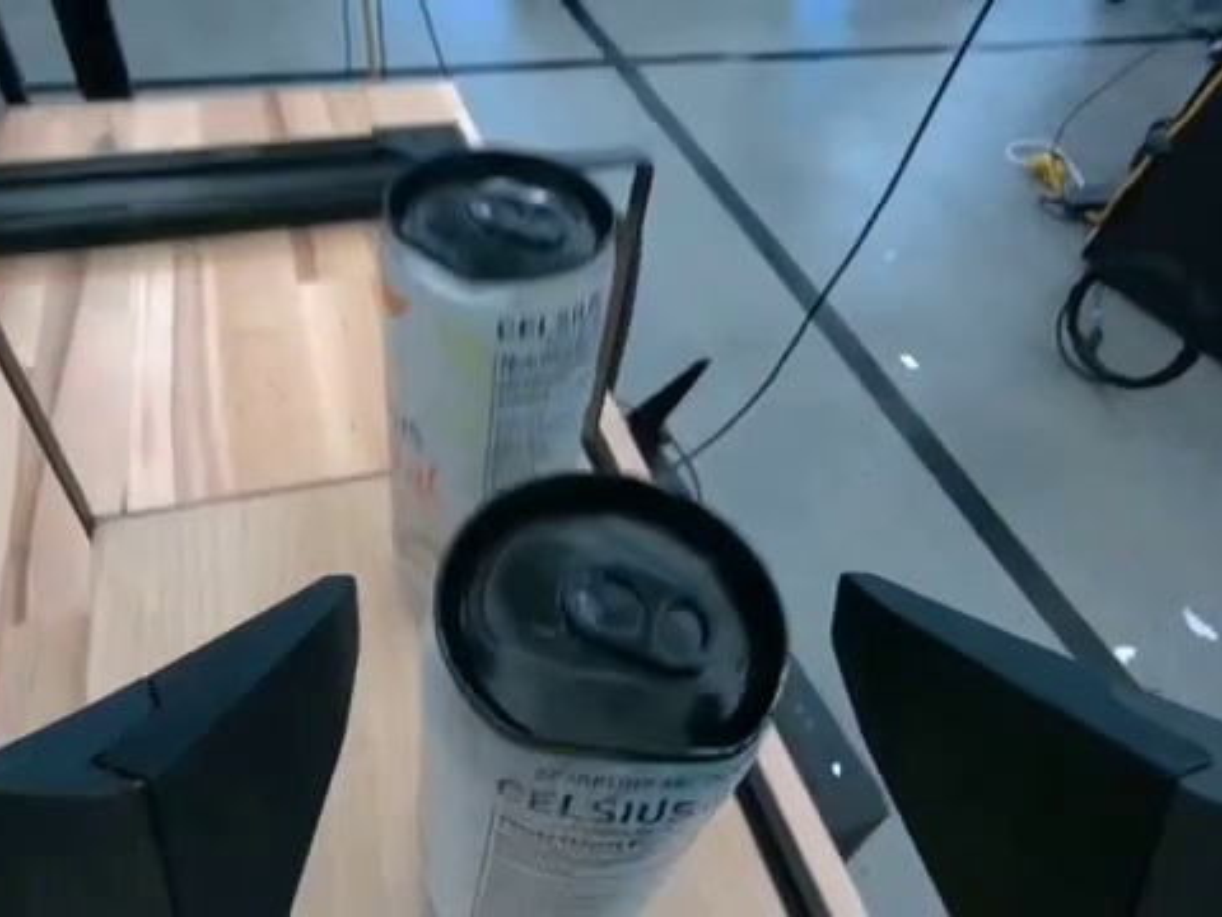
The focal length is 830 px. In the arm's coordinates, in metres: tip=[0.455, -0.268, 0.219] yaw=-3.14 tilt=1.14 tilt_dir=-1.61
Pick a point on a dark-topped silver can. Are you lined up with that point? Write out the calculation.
Dark-topped silver can: at (596, 689)
Going straight down, the gripper lands at: (600, 636)
Error right in the image: about -0.001 m
Error up in the image: about -0.008 m
Image right, in the arm's axes = (cos(yaw), sin(yaw)) = (cos(-3.14), sin(-3.14)) = (-1.000, -0.002)
Image up, in the arm's axes = (-sin(yaw), cos(yaw)) = (0.002, -1.000)
Move = error right * image right + error up * image up = -0.001 * (-1.000, -0.002) + (-0.008) * (0.002, -1.000) = (0.001, 0.008) m
Target = tip + move = (0.455, -0.268) + (0.001, 0.008) = (0.456, -0.260) m
Length of the move = sqrt(0.001^2 + 0.008^2) = 0.008 m
Lined up (within 0.02 m)? 0.008 < 0.02, so yes
